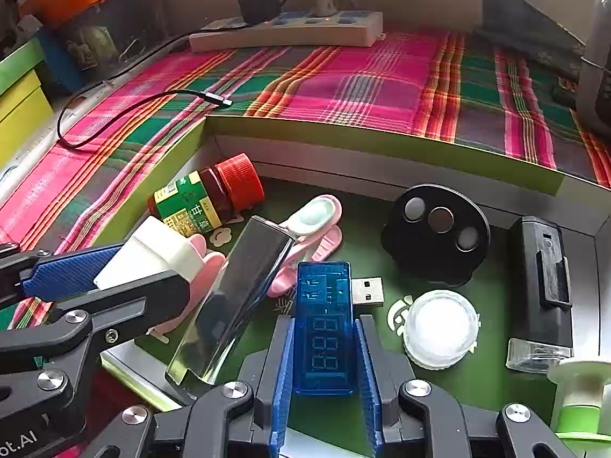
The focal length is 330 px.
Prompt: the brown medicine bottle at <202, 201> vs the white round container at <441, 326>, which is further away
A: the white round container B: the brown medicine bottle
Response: B

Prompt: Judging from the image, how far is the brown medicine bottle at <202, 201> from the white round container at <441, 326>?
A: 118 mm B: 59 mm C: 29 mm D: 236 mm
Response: A

